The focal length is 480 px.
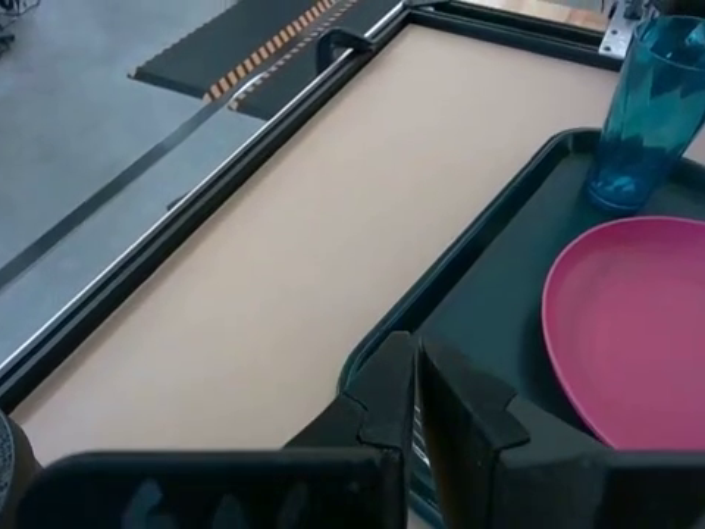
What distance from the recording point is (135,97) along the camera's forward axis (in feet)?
8.09

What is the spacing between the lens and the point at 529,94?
1.933ft

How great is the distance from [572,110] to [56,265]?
73.12 inches

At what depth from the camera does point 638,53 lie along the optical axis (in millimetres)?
362

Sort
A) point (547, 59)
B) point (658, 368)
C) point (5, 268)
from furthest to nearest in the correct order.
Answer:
1. point (5, 268)
2. point (547, 59)
3. point (658, 368)

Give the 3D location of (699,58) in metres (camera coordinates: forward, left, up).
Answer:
(0.402, -0.304, 0.180)

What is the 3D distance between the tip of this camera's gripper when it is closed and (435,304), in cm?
29.0

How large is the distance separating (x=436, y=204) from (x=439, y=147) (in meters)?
0.09

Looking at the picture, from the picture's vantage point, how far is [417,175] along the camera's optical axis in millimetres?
501

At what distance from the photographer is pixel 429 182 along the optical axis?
19.43 inches

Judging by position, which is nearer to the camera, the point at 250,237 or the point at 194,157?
the point at 250,237

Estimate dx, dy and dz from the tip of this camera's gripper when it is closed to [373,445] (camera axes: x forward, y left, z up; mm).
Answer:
(-51, 12, -2)

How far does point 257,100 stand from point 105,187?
81.6cm

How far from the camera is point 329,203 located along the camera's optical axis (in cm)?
48.0

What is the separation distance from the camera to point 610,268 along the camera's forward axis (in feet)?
1.31

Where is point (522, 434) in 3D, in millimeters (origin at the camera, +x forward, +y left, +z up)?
(60, -22, -22)

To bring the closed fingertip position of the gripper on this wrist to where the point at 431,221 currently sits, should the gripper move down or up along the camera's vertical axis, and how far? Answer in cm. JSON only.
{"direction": "up", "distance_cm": 6.2}

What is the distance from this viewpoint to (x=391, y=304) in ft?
1.32

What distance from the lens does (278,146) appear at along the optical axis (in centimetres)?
53.7

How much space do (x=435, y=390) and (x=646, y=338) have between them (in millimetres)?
354

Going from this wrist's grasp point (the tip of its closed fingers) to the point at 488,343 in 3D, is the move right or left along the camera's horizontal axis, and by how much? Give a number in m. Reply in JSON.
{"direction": "right", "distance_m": 0.093}

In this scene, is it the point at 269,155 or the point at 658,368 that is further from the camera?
the point at 269,155

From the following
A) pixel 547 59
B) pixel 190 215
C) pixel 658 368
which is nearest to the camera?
pixel 658 368

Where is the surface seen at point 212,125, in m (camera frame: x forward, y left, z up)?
(2.303, 0.667, 0.662)

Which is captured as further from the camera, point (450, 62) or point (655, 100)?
point (450, 62)

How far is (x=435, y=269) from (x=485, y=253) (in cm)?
6.1

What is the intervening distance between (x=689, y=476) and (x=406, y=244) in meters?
0.41
